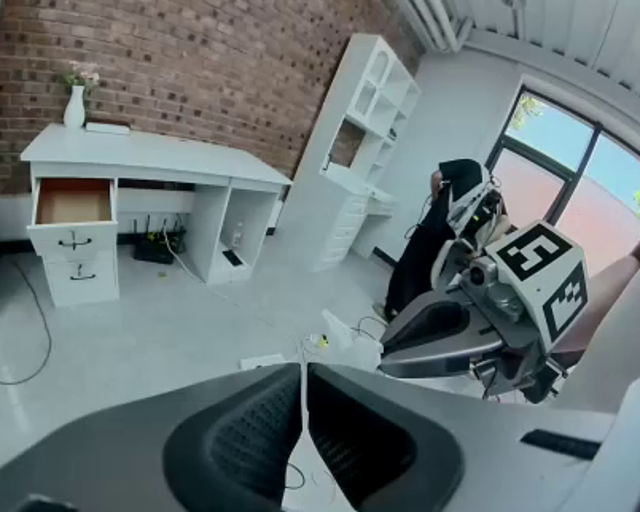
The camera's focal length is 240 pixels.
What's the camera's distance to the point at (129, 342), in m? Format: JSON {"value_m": 0.951}
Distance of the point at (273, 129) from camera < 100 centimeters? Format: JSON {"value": false}
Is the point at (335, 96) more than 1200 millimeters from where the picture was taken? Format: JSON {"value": true}
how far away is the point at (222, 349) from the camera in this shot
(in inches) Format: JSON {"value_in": 47.3}
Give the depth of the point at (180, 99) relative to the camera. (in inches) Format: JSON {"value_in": 47.7}
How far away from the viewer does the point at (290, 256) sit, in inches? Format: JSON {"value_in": 91.1}
